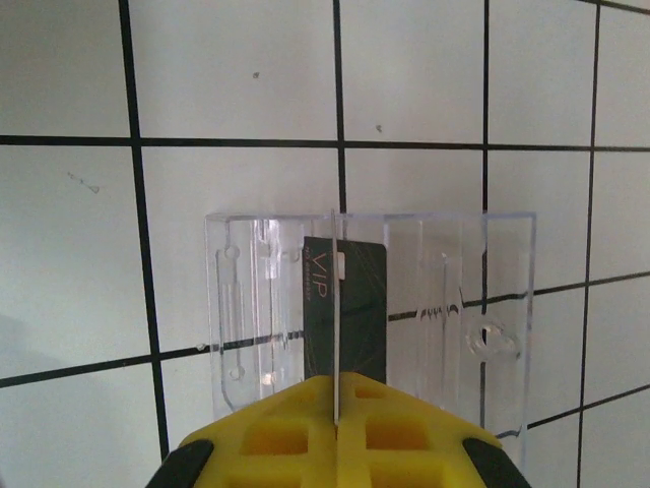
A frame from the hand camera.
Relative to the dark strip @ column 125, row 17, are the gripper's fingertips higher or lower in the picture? Lower
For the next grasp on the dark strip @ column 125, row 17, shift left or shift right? Left
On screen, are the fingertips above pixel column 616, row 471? Yes
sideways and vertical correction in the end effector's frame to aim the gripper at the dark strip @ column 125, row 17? Left by 8.8 cm, up by 8.5 cm
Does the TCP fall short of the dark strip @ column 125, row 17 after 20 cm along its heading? No
